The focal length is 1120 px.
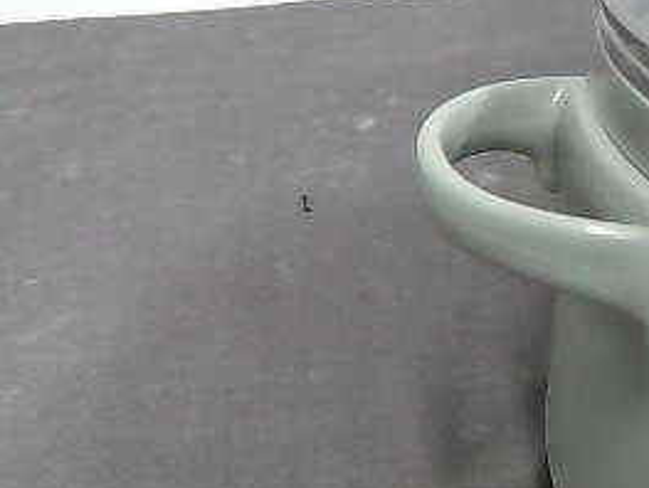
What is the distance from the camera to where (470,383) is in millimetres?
360

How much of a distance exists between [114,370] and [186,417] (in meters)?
0.04

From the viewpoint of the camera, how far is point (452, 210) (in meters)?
0.20

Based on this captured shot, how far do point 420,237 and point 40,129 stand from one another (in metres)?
0.24

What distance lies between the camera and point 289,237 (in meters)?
0.46

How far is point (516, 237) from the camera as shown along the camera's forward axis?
0.610 ft

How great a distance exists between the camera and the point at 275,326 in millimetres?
398

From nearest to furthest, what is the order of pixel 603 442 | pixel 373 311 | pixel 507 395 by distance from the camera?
1. pixel 603 442
2. pixel 507 395
3. pixel 373 311

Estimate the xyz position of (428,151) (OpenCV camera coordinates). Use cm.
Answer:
(1.9, -1.7, 20.9)

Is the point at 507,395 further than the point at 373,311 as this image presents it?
No

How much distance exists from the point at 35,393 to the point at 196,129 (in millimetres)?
232

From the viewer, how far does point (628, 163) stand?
0.20 meters

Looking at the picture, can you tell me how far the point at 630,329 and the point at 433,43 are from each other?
47.7 cm

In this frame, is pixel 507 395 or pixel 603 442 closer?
pixel 603 442

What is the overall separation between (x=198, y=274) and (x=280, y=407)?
9.8 centimetres

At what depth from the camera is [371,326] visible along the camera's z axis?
1.291 ft

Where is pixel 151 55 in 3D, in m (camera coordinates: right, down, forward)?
(-0.105, -0.114, 0.688)

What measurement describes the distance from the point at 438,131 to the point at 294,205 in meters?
0.27

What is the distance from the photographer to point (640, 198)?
0.19 metres

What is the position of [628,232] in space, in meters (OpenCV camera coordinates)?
(0.048, -0.002, 0.180)

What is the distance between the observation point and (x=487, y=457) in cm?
32.6

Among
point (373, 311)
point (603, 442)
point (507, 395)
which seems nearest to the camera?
point (603, 442)
